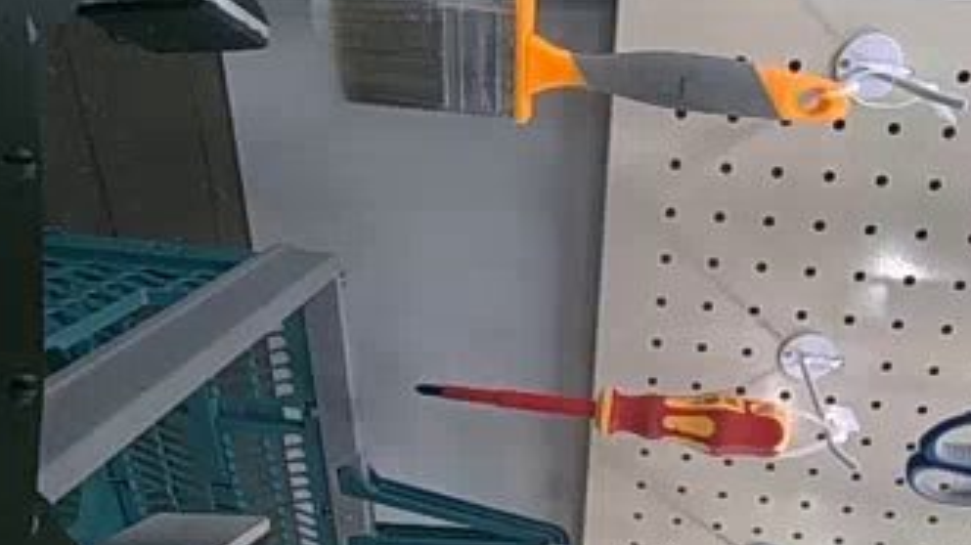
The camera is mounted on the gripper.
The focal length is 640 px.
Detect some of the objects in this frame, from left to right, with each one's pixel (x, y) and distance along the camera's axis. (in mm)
1. red screwdriver: [714, 423]; 325 mm
2. white metal hook: [808, 358]; 401 mm
3. white metal hook: [872, 65]; 330 mm

